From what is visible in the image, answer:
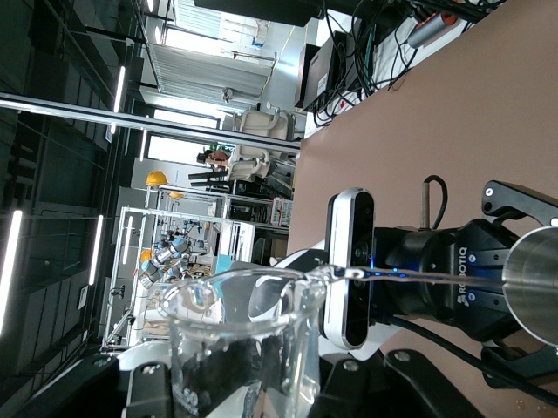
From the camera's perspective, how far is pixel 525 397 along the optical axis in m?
0.361

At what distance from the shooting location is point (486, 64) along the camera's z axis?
0.472 metres

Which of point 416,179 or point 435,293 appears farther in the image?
point 416,179

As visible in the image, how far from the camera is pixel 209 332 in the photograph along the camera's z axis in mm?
92

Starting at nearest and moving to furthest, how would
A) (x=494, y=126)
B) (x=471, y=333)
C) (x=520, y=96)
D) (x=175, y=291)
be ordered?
(x=175, y=291) < (x=471, y=333) < (x=520, y=96) < (x=494, y=126)

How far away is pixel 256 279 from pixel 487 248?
16.2cm

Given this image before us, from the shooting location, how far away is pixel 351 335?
23.9 centimetres

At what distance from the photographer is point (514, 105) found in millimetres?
418

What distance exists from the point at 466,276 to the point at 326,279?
0.093 m

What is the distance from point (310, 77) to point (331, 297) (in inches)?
42.20

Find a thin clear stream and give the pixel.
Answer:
(392, 277)

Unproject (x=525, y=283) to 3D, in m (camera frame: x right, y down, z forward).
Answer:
(0.104, 0.031, 0.142)

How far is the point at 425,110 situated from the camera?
59.4 cm

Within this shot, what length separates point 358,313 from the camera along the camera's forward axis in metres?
0.244

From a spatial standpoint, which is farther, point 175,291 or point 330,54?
point 330,54

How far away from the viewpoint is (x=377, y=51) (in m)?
0.815

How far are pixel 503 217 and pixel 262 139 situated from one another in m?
1.154

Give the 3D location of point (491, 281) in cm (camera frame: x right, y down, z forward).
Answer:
(12.9, 4.4, 20.6)

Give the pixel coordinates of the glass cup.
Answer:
(248, 344)
